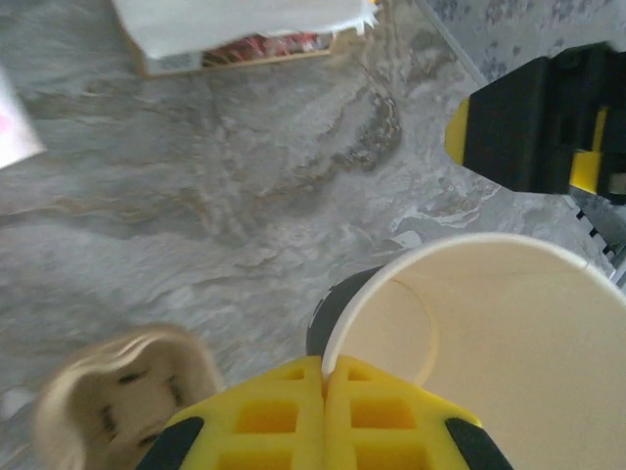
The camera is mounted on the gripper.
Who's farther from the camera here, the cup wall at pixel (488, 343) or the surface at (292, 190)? the surface at (292, 190)
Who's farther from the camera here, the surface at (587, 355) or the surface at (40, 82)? the surface at (40, 82)
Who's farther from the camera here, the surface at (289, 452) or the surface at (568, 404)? the surface at (568, 404)
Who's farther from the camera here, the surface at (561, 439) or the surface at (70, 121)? the surface at (70, 121)
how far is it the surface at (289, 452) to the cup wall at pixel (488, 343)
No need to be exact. ~4 in
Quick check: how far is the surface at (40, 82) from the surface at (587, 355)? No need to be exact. ~17 in
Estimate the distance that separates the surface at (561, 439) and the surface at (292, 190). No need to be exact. ~12 in
